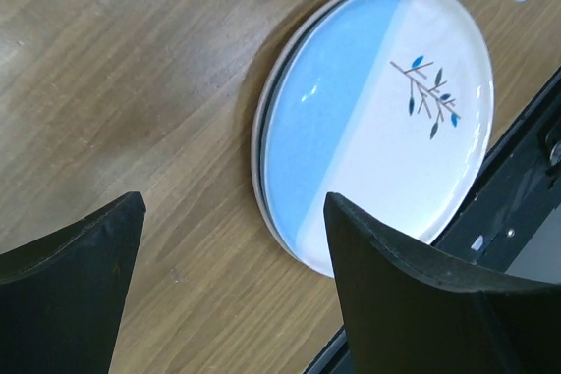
Query: does the plate at column 378, row 118 fall within 30 centimeters of gripper tips
Return a boolean.
Result: True
